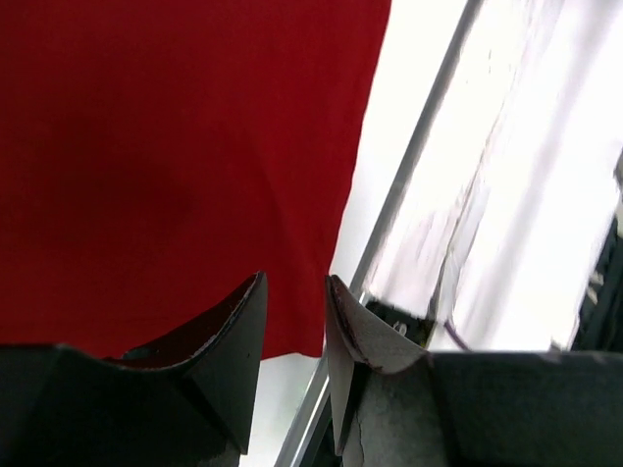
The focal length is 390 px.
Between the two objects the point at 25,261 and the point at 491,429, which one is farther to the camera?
the point at 25,261

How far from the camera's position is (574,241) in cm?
62.4

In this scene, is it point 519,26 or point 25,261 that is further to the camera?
point 519,26

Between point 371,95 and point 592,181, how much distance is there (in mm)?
533

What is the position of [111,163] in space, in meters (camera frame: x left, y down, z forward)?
(0.094, -0.033, 0.179)

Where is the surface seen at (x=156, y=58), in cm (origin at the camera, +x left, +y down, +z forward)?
(7.4, -8.3, 18.1)

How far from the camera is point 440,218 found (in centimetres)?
35.0

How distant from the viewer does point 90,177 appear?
175 millimetres

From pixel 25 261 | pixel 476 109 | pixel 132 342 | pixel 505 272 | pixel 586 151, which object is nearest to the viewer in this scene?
pixel 25 261

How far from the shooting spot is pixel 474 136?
361 mm

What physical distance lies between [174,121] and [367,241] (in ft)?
0.56

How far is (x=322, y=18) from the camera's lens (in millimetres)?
234

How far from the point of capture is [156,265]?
0.664ft

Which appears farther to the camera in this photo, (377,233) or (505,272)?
(505,272)

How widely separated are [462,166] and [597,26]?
336 millimetres

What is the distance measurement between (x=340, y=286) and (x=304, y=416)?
0.22 metres

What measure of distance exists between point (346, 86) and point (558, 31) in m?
0.34

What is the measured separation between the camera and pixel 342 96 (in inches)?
10.13

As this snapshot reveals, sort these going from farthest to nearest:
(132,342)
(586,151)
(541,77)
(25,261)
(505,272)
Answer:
(586,151) → (505,272) → (541,77) → (132,342) → (25,261)

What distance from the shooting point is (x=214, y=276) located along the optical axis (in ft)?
0.74

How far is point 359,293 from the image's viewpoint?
312mm

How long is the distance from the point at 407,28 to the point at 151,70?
0.19 metres

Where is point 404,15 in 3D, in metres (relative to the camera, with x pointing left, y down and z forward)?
(-0.068, -0.159, 0.278)
